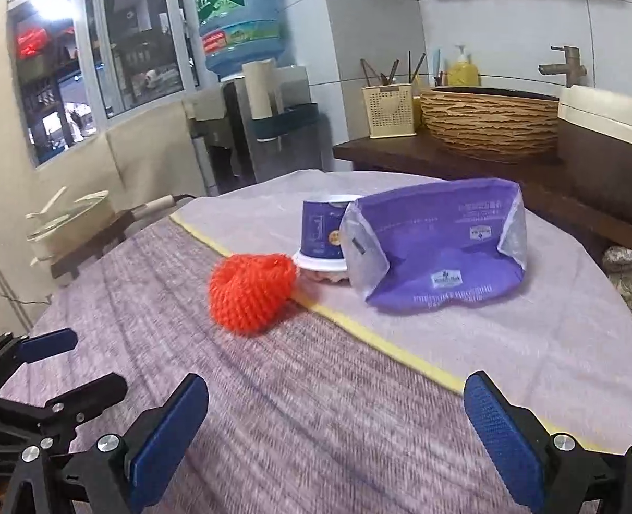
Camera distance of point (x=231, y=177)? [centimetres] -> roughly 105.5 cm
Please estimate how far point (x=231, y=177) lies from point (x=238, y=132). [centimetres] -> roughly 21.9 cm
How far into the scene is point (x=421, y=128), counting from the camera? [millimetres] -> roughly 869 mm
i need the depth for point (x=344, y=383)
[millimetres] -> roughly 214 mm
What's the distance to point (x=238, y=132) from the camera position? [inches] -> roughly 34.1 in
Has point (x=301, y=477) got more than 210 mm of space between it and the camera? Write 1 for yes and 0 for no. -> 0
